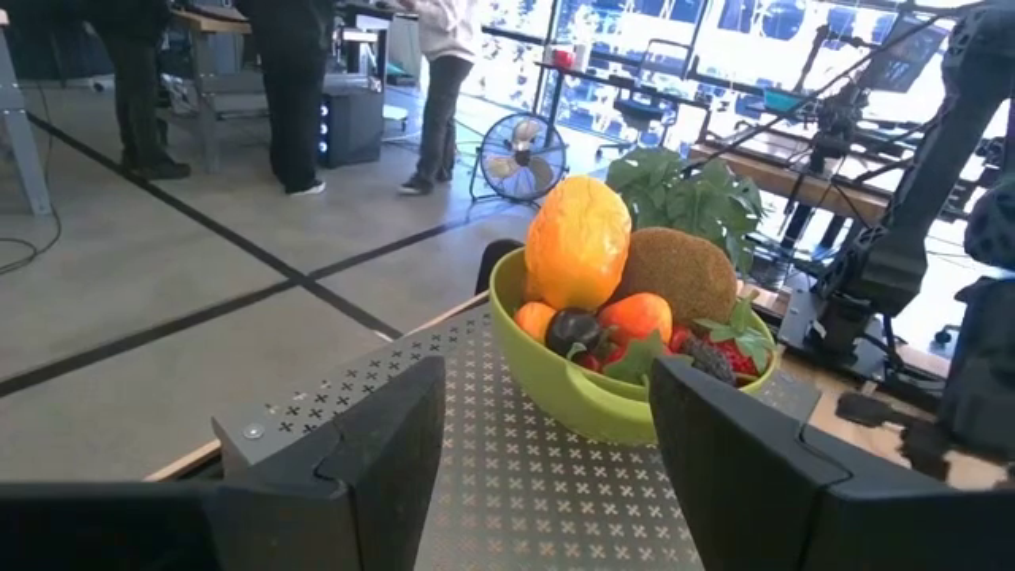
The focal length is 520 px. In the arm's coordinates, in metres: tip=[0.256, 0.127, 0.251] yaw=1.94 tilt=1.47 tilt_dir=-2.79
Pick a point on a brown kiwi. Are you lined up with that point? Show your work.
Brown kiwi: at (677, 268)
Spot straight below the gripper: below the picture
Error right in the picture ≈ 0.084 m
Error up in the picture ≈ 0.158 m
Picture right, in the arm's axes = (cos(yaw), sin(yaw)) = (cos(1.94), sin(1.94)) = (-0.361, 0.933)
Picture up, in the arm's axes = (-sin(yaw), cos(yaw)) = (-0.933, -0.361)
Move = error right × picture right + error up × picture up = 0.084 × (-0.361, 0.933) + 0.158 × (-0.933, -0.361) = (-0.178, 0.021) m
New position = tip + move = (0.256, 0.127) + (-0.178, 0.021) = (0.078, 0.148) m
Distance to move = √((-0.178)² + 0.021²) = 0.179 m
Lined up (within 0.02 m)? 0.179 ≥ 0.02, so no
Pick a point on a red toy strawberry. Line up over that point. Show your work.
Red toy strawberry: at (741, 341)
Spot straight below the gripper: below the picture
Error right in the picture ≈ 0.110 m
Error up in the picture ≈ 0.120 m
Picture right, in the arm's axes = (cos(yaw), sin(yaw)) = (cos(1.94), sin(1.94)) = (-0.361, 0.933)
Picture up, in the arm's axes = (-sin(yaw), cos(yaw)) = (-0.933, -0.361)
Move = error right × picture right + error up × picture up = 0.110 × (-0.361, 0.933) + 0.120 × (-0.933, -0.361) = (-0.152, 0.059) m
New position = tip + move = (0.256, 0.127) + (-0.152, 0.059) = (0.104, 0.186) m
Distance to move = √((-0.152)² + 0.059²) = 0.163 m
Already lined up (within 0.02 m)? 0.163 ≥ 0.02, so no
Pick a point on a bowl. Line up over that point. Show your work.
Bowl: at (593, 403)
Spot straight below the gripper: below the picture
Error right in the picture ≈ 0.034 m
Error up in the picture ≈ 0.077 m
Picture right, in the arm's axes = (cos(yaw), sin(yaw)) = (cos(1.94), sin(1.94)) = (-0.361, 0.933)
Picture up, in the arm's axes = (-sin(yaw), cos(yaw)) = (-0.933, -0.361)
Move = error right × picture right + error up × picture up = 0.034 × (-0.361, 0.933) + 0.077 × (-0.933, -0.361) = (-0.084, 0.004) m
New position = tip + move = (0.256, 0.127) + (-0.084, 0.004) = (0.172, 0.131) m
Distance to move = √((-0.084)² + 0.004²) = 0.084 m
Already lined up (within 0.02 m)? 0.084 ≥ 0.02, so no
